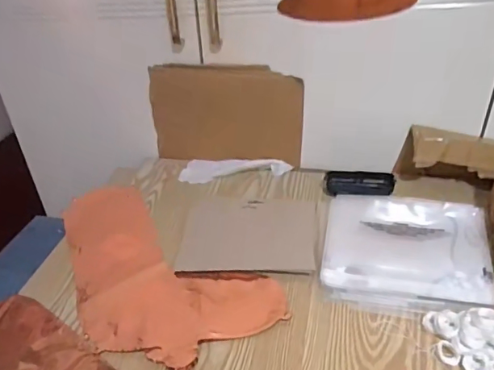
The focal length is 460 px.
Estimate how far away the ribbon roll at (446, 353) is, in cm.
49.1
